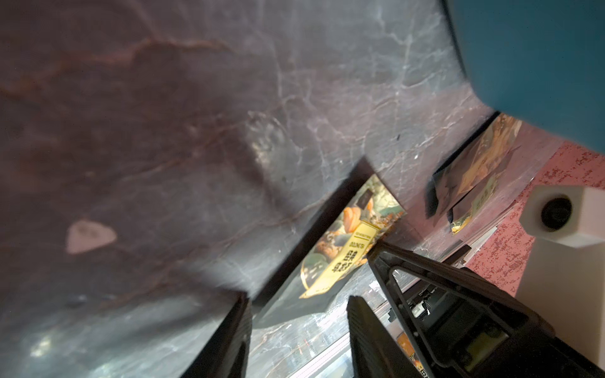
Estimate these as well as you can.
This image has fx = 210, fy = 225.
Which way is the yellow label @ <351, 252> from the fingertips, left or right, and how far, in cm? Roughly 3.0 cm right.
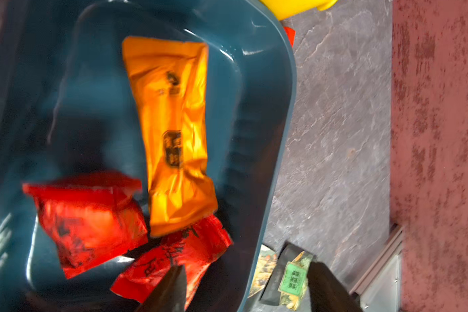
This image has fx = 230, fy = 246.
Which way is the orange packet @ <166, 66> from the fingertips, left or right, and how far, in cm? Roughly 5.5 cm left.
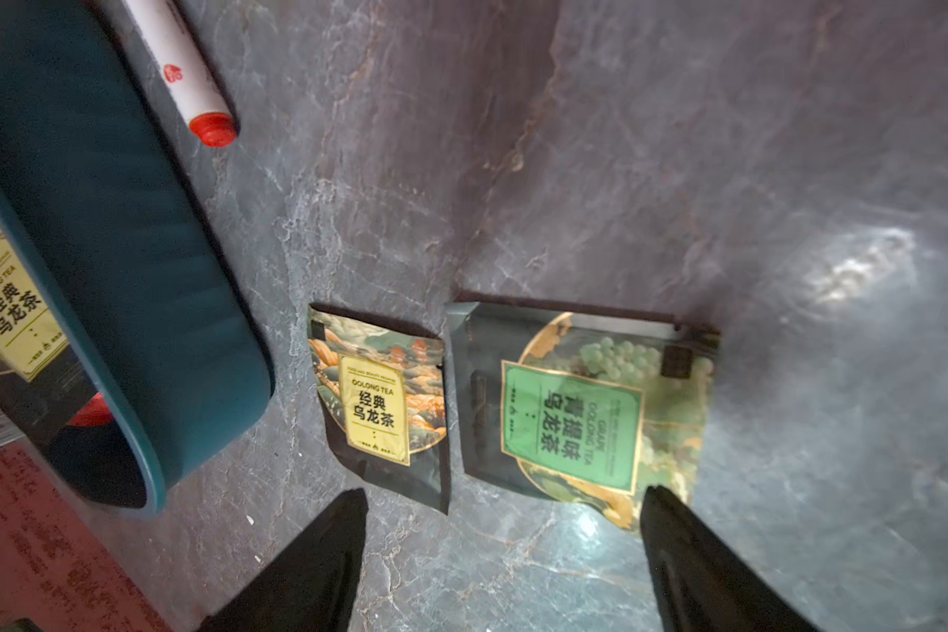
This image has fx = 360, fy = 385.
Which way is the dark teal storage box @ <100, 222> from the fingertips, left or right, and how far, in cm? Roughly 16.1 cm left.
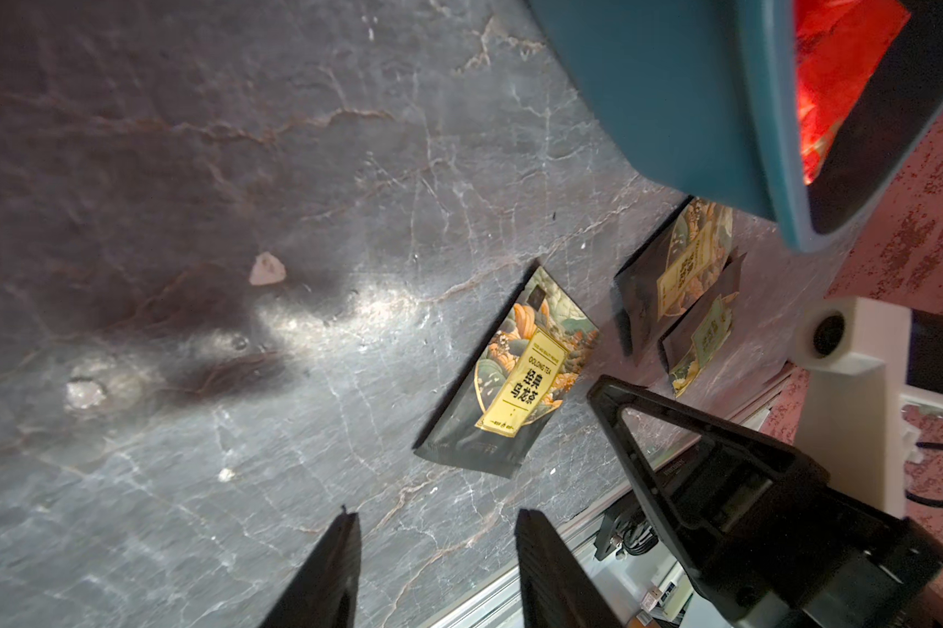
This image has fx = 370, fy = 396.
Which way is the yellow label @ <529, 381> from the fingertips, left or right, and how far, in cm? Roughly 4.2 cm right.
